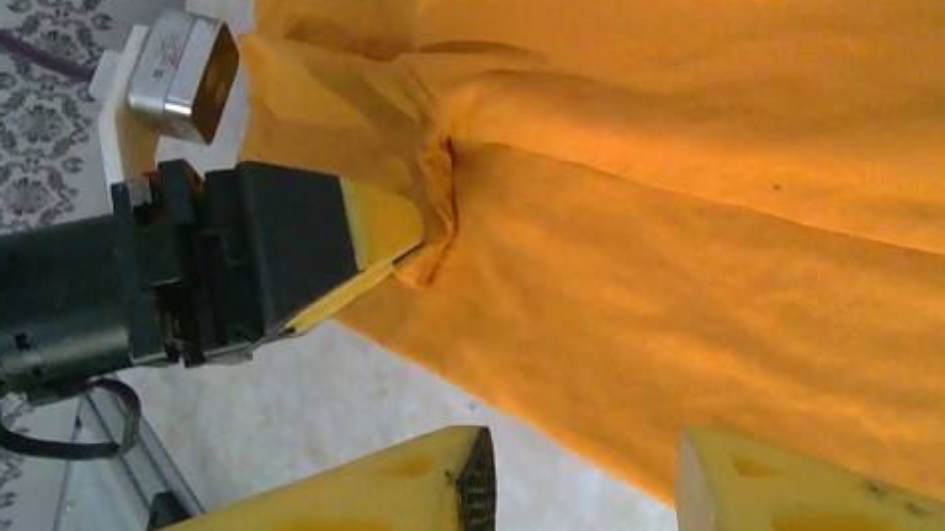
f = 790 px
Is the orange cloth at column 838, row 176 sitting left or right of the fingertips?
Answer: Right.
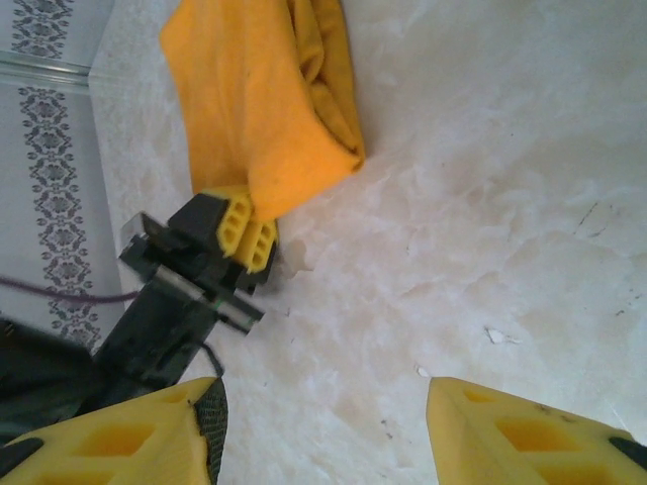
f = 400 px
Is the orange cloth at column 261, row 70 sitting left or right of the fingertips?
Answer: Left.
